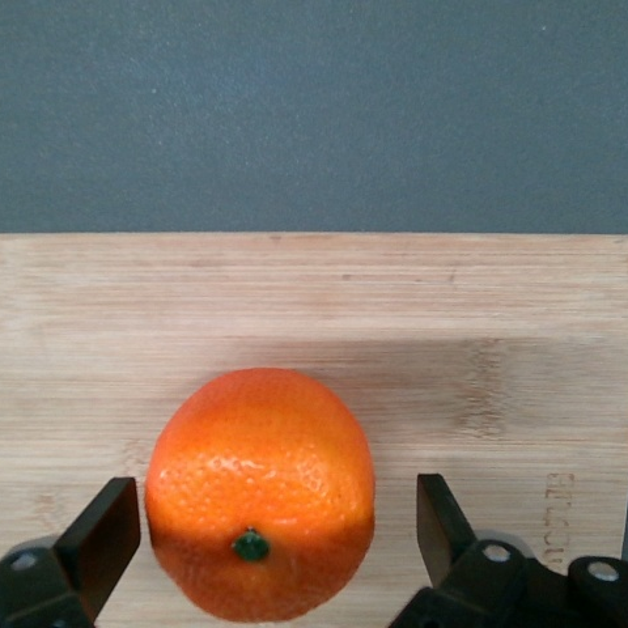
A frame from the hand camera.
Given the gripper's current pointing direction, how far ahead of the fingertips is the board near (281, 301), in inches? 0.6 in
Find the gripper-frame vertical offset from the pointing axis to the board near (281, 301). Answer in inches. 2.6 in up
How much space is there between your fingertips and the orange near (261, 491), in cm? 4.8 cm
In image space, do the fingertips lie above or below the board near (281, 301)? below
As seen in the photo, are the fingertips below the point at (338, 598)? no
